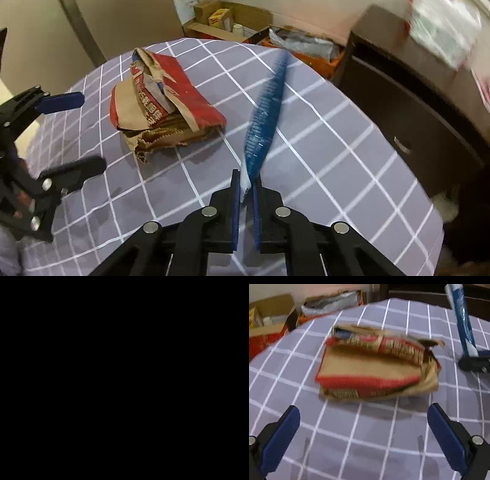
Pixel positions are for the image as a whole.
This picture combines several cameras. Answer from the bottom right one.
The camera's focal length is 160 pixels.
Please compute the straight-line distance between the purple checked cloth at pixel (351, 449) and the wrapper at pixel (462, 316). A rough figure will do. Answer: About 7 in
Need depth of the purple checked cloth at pixel (351, 449) from the camera. A rough figure will do. Answer: About 5 in
How far into the scene is the surface at (445, 292), counting from the camera? A rough figure will do. Answer: About 19 in
Which one is deeper in the image, the wrapper at pixel (462, 316) or the surface at (278, 441)? Answer: The wrapper at pixel (462, 316)
